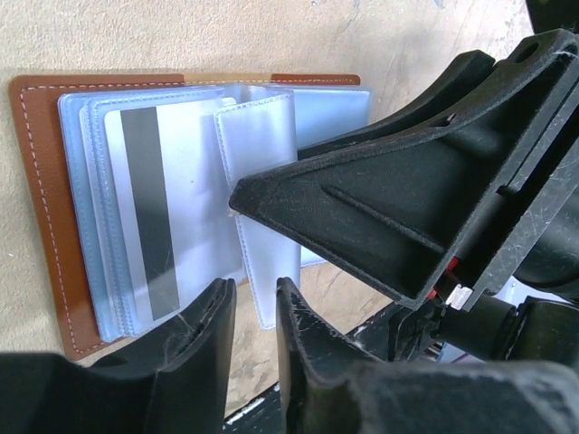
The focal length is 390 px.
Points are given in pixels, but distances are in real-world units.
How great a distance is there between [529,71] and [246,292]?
15.8 centimetres

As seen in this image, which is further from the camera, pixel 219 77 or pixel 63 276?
pixel 219 77

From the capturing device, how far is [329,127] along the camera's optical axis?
0.620ft

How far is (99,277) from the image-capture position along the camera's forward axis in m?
0.140

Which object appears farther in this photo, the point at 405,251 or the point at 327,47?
the point at 327,47

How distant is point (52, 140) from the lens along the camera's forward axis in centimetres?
12.2

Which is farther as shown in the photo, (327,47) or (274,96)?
(327,47)

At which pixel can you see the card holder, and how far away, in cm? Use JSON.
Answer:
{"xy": [37, 191], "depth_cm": 12.3}

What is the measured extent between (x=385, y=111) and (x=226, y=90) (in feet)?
0.435

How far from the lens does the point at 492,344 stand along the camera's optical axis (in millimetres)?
360

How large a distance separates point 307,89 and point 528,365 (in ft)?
0.526

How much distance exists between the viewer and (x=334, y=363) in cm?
7.1

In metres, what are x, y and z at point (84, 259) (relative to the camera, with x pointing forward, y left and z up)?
(0.138, 0.075, -0.015)

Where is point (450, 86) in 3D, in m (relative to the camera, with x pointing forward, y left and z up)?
(0.172, -0.070, 0.057)

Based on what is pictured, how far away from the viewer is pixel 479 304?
384 millimetres

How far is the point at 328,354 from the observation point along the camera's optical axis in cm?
7.6

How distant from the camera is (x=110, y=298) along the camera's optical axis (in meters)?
0.145

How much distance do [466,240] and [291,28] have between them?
121 millimetres
